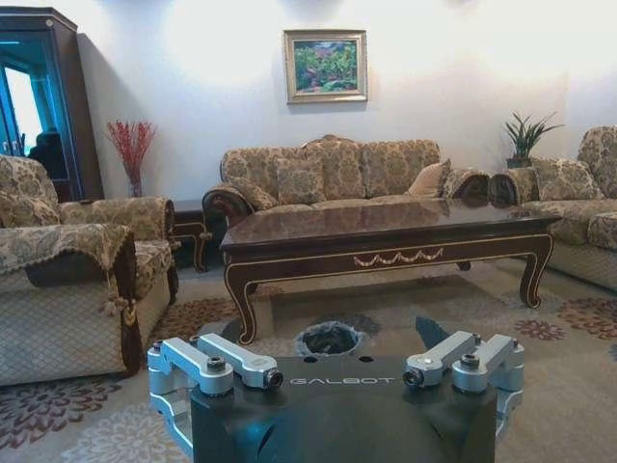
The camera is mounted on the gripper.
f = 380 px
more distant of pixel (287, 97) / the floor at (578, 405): pixel (287, 97)
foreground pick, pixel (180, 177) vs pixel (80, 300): pixel (80, 300)
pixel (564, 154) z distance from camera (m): 4.12
